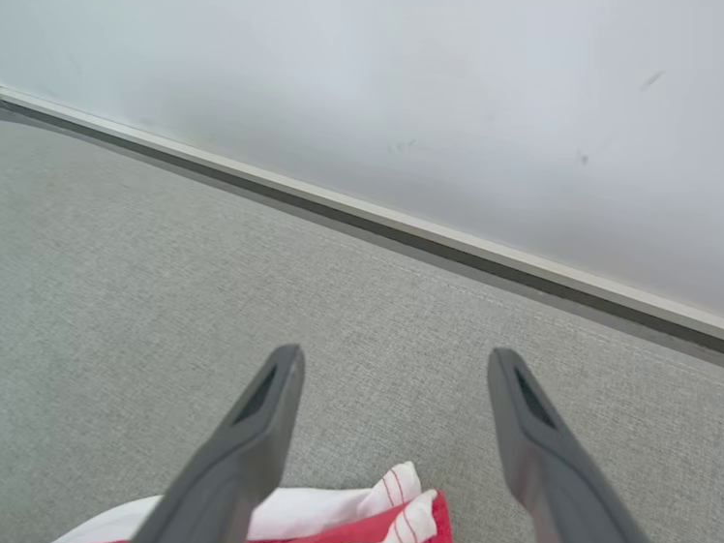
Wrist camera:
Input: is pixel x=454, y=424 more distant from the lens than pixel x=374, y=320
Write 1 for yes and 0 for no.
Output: 0
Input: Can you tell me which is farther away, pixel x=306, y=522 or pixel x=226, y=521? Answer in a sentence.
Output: Between pixel x=306, y=522 and pixel x=226, y=521, the object deeper in the scene is pixel x=306, y=522.
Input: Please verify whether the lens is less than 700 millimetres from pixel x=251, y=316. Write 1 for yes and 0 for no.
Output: 1
